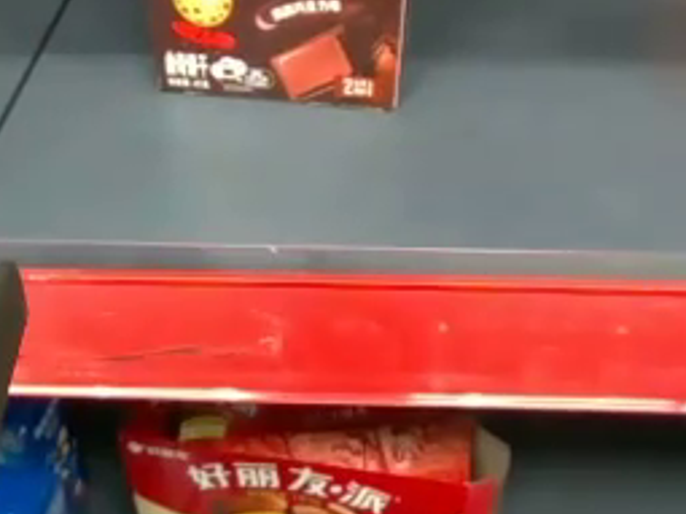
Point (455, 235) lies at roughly 11.0in from the camera.
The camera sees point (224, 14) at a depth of 13.0in.
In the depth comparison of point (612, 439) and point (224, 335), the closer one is point (224, 335).
